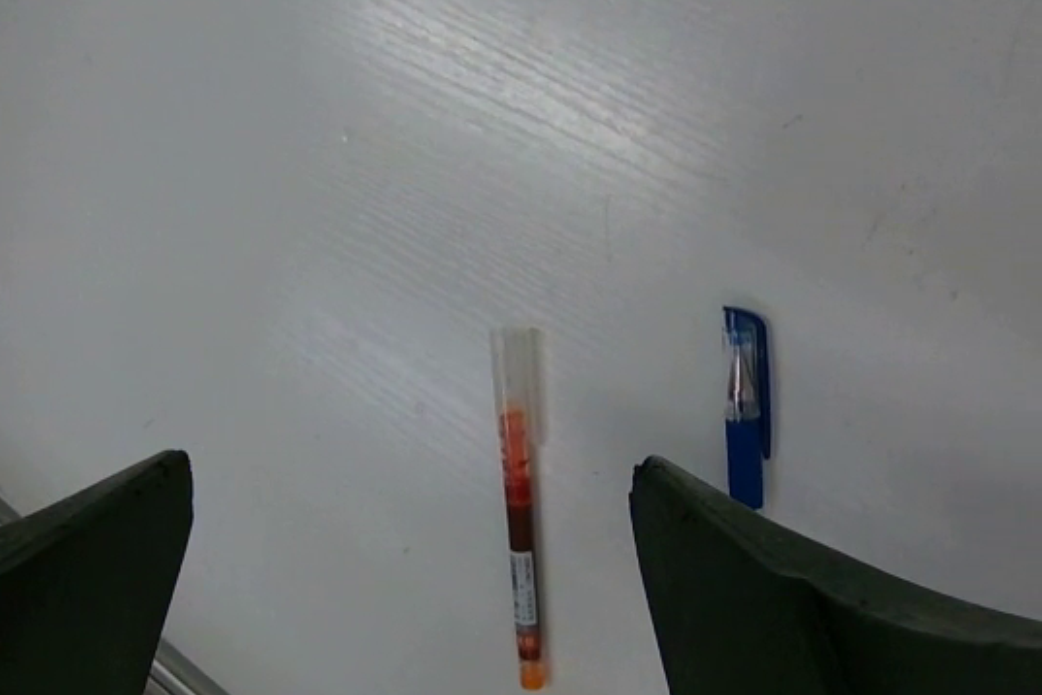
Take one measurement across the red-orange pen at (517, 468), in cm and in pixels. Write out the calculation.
True size ≈ 13.9 cm
Edges: (514, 328), (523, 685)
Size in the image = √((523 - 514)² + (685 - 328)²) = 357 px
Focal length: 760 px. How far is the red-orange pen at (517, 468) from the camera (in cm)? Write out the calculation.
Depth = focal length × true size / size in the image = 760 × 13.9 / 357 = 29.6 cm
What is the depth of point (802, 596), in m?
0.080
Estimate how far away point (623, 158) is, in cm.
24.5
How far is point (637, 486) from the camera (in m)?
0.145
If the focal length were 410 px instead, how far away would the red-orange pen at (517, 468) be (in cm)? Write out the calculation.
Depth = focal length × true size / size in the image = 410 × 13.9 / 357 = 16.0 cm
